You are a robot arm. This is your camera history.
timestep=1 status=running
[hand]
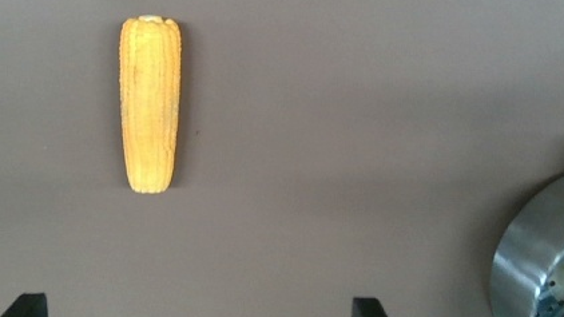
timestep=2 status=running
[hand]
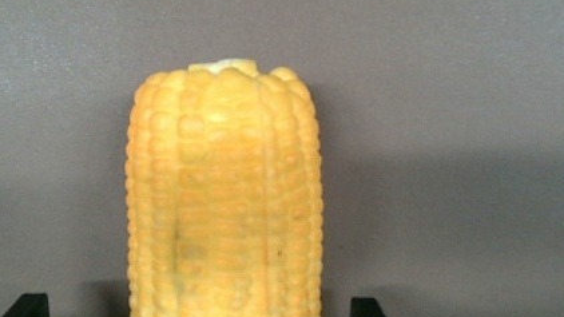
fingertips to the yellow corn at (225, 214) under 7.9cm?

yes

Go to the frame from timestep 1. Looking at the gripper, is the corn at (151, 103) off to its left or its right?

To line up with the corn at (151, 103), the gripper must shift left.

